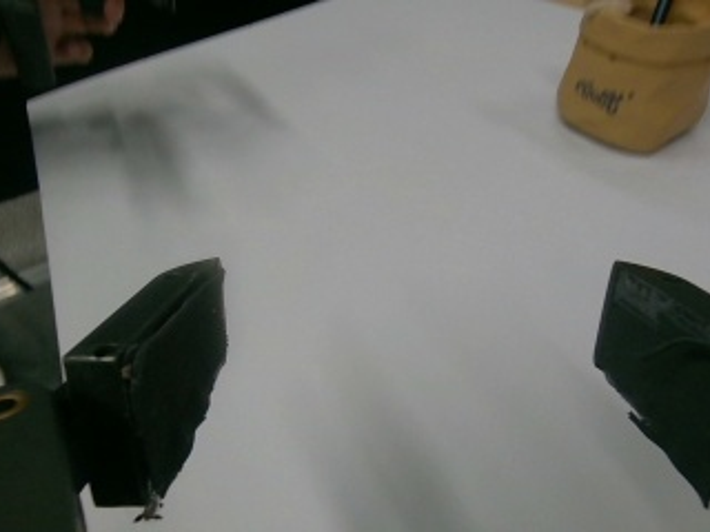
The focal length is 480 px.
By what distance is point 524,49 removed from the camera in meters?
0.41

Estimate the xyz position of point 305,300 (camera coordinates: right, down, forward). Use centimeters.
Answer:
(-2.6, 1.8, 25.5)

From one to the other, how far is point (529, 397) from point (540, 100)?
24.4 centimetres

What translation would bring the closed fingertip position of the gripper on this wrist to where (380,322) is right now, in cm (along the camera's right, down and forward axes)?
(0.2, 2.1, 12.4)

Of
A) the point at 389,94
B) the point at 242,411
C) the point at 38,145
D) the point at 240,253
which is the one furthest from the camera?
the point at 38,145

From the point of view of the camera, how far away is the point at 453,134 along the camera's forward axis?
1.115 feet

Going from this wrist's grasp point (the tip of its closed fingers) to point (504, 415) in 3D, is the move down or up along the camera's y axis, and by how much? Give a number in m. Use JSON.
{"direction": "down", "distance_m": 0.054}

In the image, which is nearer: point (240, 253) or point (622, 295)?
point (622, 295)

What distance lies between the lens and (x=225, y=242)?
11.74 inches

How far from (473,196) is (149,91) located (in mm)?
358

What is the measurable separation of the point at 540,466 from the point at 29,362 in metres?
0.33

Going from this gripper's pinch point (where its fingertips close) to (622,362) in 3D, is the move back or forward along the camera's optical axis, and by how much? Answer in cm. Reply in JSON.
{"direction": "back", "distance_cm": 2.6}

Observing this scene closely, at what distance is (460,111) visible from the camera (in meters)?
0.36

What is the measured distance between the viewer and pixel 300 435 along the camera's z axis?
202mm

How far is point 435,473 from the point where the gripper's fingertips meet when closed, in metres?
0.10

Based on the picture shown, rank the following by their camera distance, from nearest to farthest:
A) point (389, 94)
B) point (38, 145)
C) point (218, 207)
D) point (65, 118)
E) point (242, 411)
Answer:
point (242, 411)
point (218, 207)
point (389, 94)
point (38, 145)
point (65, 118)

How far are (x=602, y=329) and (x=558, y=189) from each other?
21.2 centimetres

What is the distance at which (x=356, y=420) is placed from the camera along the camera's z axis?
203mm

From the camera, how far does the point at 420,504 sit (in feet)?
0.58

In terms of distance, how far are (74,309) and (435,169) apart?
0.23 m

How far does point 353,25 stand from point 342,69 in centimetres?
10.5

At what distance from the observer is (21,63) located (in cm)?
26.8

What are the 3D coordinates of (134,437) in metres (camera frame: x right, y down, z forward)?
(-0.030, 0.023, 0.066)

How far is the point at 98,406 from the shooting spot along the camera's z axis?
64 mm

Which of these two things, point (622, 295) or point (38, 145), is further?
point (38, 145)

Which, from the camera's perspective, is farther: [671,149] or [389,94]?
[389,94]

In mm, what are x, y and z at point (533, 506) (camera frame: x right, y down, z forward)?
(63, 85, 169)
